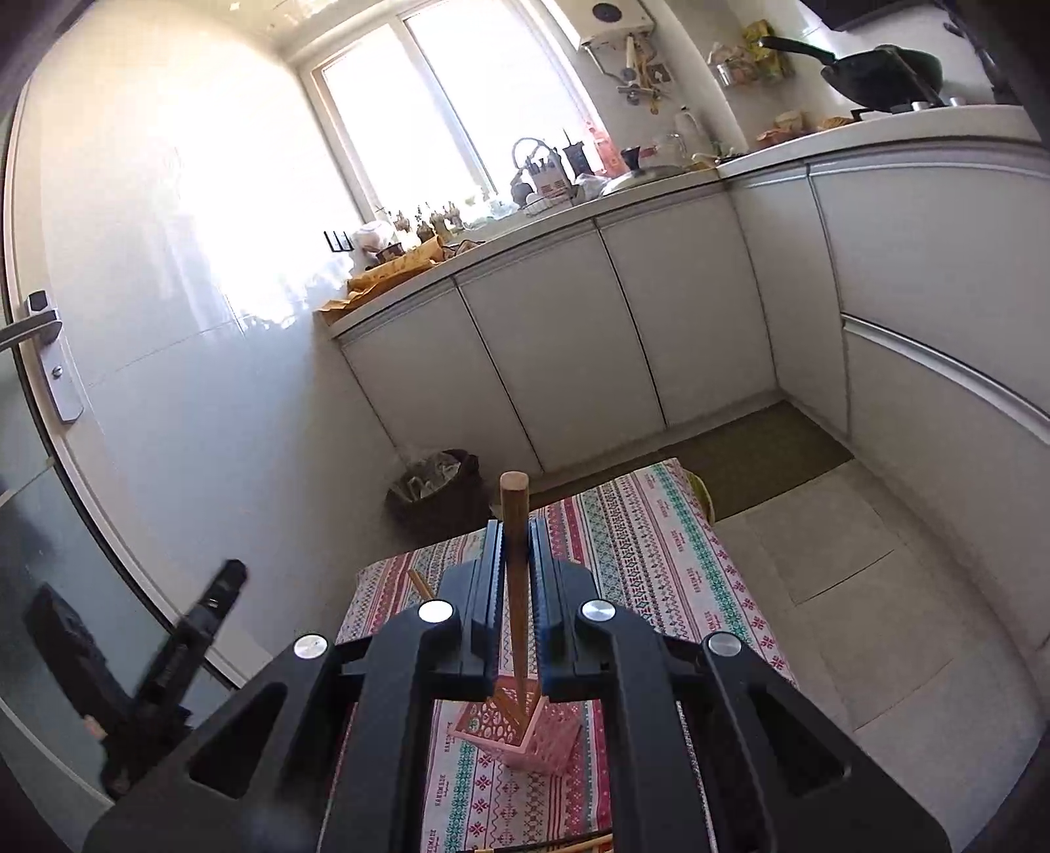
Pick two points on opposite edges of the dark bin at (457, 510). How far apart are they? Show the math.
Real size ≈ 26.8 cm
Edge pixels: (389, 513), (483, 483)
Size in the image = √((483 - 389)² + (513 - 483)²) = 99 px
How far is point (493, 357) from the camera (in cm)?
106.3
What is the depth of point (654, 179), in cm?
92.1
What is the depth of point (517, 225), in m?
1.32
